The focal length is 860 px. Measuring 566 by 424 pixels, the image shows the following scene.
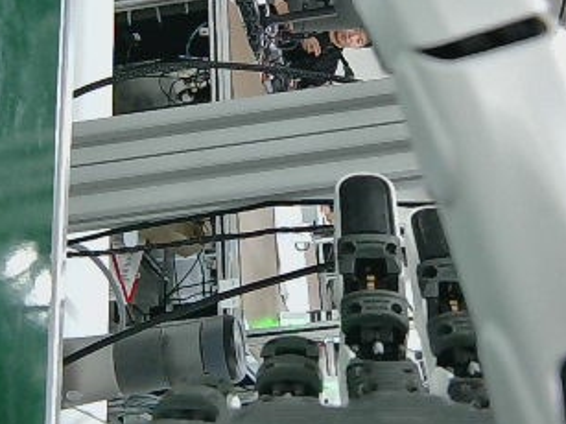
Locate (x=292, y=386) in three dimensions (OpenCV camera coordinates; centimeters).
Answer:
(0.2, 4.3, 21.1)

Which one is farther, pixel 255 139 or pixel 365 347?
pixel 255 139

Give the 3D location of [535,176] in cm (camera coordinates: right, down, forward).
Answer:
(2.5, -0.4, 8.3)

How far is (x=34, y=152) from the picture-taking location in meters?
0.318

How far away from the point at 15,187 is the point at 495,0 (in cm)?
23.7

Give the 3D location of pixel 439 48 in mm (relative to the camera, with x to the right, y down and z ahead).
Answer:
(17, -17, 91)

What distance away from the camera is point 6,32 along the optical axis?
0.303m

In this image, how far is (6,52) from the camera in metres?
0.302

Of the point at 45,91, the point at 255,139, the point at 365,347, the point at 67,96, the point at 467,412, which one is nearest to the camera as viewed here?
the point at 467,412

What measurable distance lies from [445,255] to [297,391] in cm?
5.4

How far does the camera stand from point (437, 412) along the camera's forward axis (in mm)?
111

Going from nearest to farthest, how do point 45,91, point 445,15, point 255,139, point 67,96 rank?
point 445,15, point 45,91, point 67,96, point 255,139

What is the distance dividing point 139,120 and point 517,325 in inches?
17.21

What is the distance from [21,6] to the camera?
32.0 centimetres

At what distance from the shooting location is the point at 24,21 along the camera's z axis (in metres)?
0.323

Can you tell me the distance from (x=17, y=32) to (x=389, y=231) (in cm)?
17.1

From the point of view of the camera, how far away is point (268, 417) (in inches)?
4.32

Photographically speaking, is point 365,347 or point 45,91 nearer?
point 365,347

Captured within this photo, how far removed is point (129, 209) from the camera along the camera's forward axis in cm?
49.0

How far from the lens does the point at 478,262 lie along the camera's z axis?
0.283 feet

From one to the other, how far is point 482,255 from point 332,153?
396 millimetres

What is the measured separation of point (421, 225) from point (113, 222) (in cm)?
29.4

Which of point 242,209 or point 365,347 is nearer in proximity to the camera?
point 365,347
